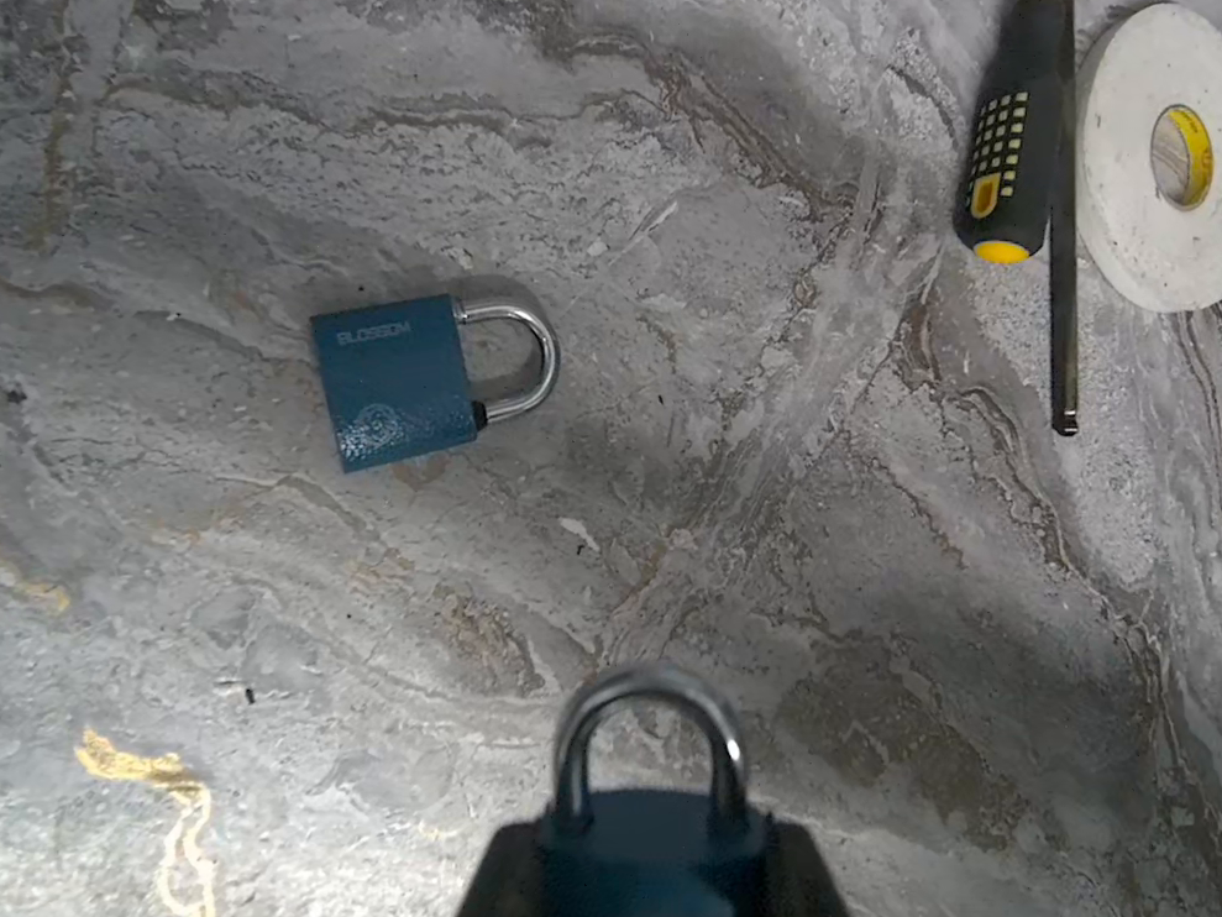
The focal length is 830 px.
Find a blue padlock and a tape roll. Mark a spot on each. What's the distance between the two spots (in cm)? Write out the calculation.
Blue padlock: at (402, 404), depth: about 20.9 cm
Tape roll: at (1168, 142), depth: about 35.5 cm
Difference across the image: about 30.2 cm
Depth difference = 35.5 - 20.9 = 14.6 cm
Straight-line distance = sqrt(difference across the image^2 + depth difference^2) = sqrt(30.2^2 + 14.6^2) = 33.5 cm
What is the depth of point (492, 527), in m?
0.23
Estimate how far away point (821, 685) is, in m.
0.28
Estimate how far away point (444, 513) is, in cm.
22.7
